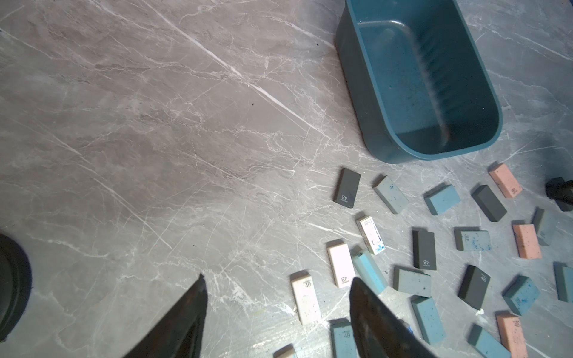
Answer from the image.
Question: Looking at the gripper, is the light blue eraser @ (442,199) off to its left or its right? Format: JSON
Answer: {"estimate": "right"}

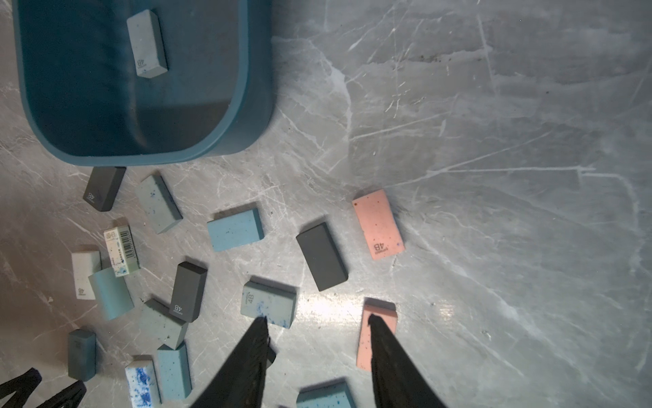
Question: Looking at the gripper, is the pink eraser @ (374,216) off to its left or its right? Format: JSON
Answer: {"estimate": "right"}

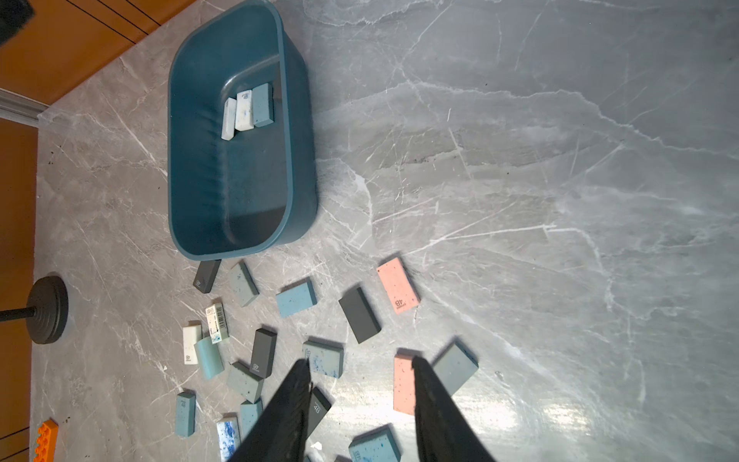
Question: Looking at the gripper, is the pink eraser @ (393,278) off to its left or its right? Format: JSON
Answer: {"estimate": "right"}

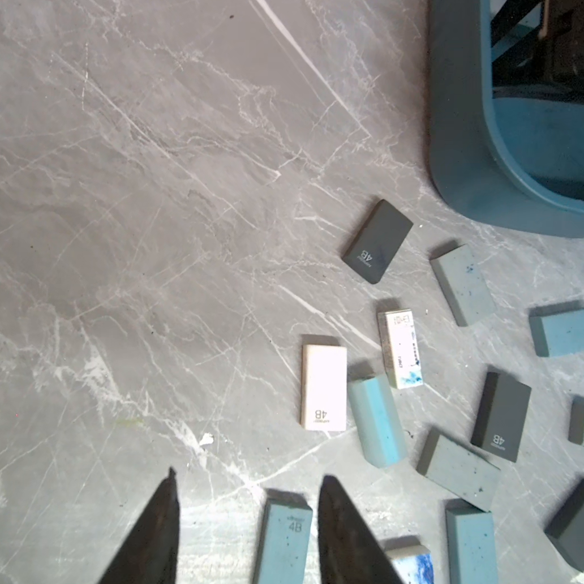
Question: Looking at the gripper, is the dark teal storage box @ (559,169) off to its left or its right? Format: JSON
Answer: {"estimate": "right"}

